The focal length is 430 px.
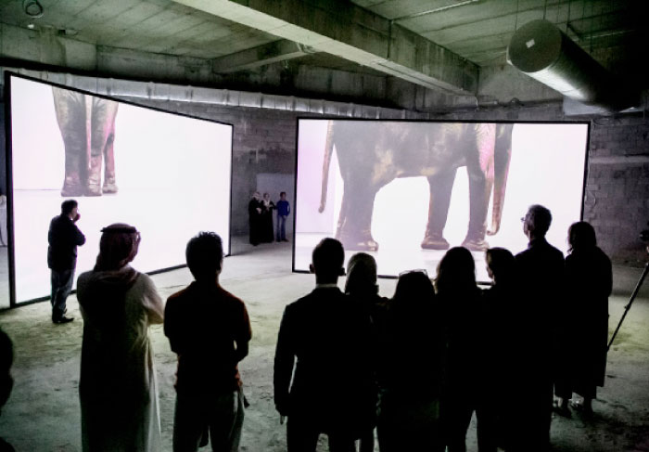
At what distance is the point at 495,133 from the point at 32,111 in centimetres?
567

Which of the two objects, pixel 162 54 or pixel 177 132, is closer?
pixel 177 132

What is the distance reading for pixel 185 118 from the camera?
6.78m

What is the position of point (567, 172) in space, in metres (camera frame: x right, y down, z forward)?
(3.24, -0.72, 5.72)

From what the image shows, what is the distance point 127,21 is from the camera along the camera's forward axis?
21.6 feet

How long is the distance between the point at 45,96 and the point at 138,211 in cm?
181

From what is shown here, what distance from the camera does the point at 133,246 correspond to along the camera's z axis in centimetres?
190

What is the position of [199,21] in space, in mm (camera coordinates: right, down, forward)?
(-1884, -3082, 6500)

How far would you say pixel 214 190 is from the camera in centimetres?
760

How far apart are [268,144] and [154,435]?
9469 mm

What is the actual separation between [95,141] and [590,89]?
256 inches

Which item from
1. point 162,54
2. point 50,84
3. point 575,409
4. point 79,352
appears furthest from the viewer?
point 162,54

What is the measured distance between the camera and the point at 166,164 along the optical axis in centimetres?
643

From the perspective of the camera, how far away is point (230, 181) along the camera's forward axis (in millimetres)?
8008

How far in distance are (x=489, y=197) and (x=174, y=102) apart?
7304 millimetres

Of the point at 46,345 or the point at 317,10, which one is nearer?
the point at 46,345

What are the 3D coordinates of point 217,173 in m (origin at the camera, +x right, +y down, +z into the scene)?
(-1.90, -0.94, 7.63)

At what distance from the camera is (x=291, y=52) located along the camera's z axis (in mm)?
7105

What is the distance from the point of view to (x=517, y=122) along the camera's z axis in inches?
226

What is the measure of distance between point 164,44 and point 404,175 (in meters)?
5.01

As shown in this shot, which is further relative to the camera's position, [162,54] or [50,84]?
[162,54]

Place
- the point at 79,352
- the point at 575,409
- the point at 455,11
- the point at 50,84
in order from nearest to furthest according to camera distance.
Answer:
the point at 575,409, the point at 79,352, the point at 50,84, the point at 455,11

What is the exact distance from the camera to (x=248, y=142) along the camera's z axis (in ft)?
35.0
